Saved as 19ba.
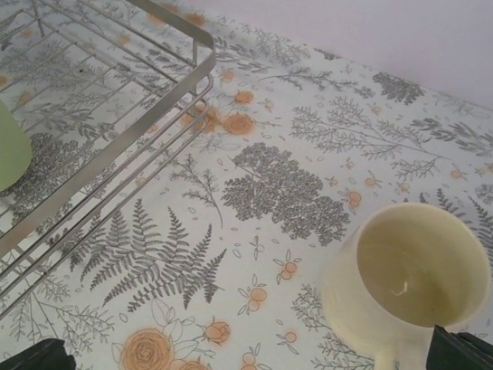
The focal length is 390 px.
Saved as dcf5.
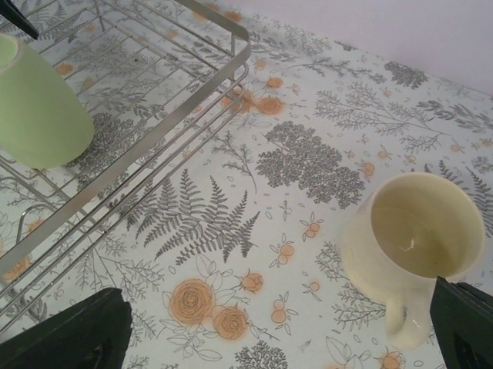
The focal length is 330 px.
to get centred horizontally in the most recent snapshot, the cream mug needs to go left.
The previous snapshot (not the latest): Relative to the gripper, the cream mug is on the right.
